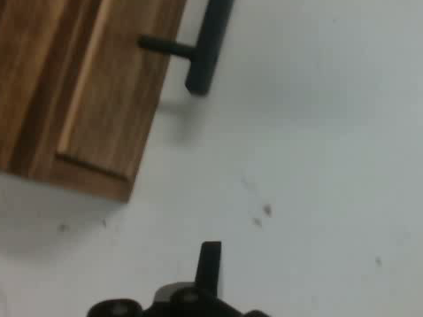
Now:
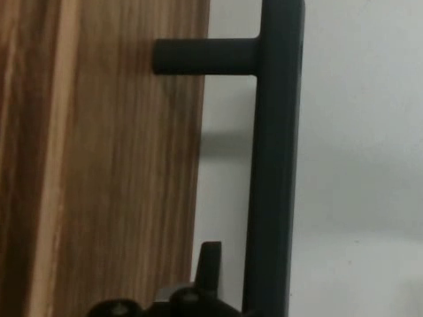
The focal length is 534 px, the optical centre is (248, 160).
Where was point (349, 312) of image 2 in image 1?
[261, 62]
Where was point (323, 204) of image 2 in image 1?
[260, 4]
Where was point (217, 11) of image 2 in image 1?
out of view
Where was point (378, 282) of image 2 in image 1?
[280, 49]
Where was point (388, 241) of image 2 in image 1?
[290, 28]
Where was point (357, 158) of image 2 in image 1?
out of view
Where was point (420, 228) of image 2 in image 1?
[309, 23]
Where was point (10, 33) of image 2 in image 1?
out of view
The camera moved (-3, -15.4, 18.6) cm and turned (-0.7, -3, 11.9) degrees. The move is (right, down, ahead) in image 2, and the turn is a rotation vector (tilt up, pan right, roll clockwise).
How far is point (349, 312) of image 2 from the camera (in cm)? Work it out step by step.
Match in image 1: (261, 62)
Lens distortion: small
Corrected for the turn = (261, 62) rotated by (0.7, 3, -11.9) degrees = (268, 52)
Shift in y = 52 − 312 = -260 px
Pixels from centre = 52 − 160 = -108 px
Depth = (focal length × move down − pixels from centre × move ahead) ÷ shift = (534 × (-15.4) − (-108) × 18.6) ÷ (-260) = (-8223.6 − (-2008.8)) ÷ (-260) = -6214.8 ÷ (-260) = 23.9 cm
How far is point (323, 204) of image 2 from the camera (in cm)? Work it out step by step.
Match in image 1: (260, 4)
Lens distortion: small
Corrected for the turn = (260, 4) rotated by (0.7, 3, -11.9) degrees = (255, -5)
Shift in y = -5 − 204 = -209 px
Pixels from centre = -5 − 160 = -165 px
Depth = (focal length × move down − pixels from centre × move ahead) ÷ shift = (534 × (-15.4) − (-165) × 18.6) ÷ (-209) = (-8223.6 − (-3069)) ÷ (-209) = -5154.6 ÷ (-209) = 24.7 cm
